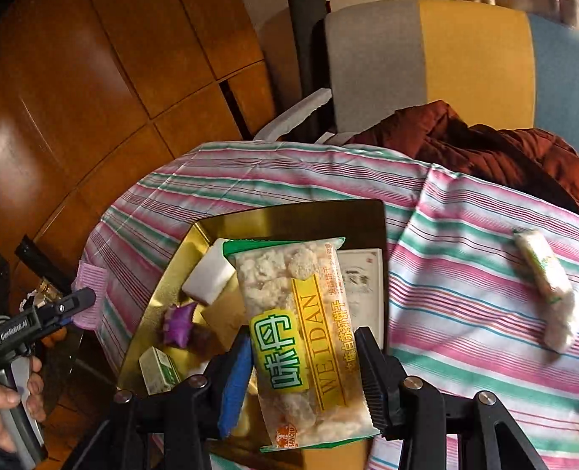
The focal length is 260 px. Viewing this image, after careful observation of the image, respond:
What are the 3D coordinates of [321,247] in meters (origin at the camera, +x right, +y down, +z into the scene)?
(0.014, 0.006, 0.115)

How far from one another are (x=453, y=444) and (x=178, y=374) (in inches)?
11.64

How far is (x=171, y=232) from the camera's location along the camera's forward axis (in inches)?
18.98

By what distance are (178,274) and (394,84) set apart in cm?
87.6

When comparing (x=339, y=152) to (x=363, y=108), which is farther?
(x=363, y=108)

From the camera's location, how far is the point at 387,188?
360 millimetres

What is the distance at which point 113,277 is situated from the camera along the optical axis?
0.46 meters

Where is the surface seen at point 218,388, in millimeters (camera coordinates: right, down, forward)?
(-23, 48, 70)

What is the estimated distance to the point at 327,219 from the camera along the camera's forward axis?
0.32 metres

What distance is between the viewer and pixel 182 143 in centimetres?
98.9

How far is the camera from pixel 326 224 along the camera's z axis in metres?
0.32

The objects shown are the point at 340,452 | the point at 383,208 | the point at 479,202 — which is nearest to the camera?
the point at 340,452

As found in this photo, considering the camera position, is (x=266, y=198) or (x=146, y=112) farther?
(x=146, y=112)

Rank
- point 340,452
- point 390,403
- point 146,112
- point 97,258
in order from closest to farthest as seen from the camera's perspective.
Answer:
1. point 390,403
2. point 340,452
3. point 97,258
4. point 146,112

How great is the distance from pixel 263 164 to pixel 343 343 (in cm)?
48.5

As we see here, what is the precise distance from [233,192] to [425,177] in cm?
34.7

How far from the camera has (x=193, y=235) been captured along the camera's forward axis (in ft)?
1.21

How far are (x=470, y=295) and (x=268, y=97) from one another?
1.38 metres

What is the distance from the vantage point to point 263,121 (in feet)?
4.25

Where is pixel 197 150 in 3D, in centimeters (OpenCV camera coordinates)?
(-30.3, -28.1, 78.5)

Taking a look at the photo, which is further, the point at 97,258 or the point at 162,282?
the point at 97,258

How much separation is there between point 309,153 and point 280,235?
23.0 centimetres

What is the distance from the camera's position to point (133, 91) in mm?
740
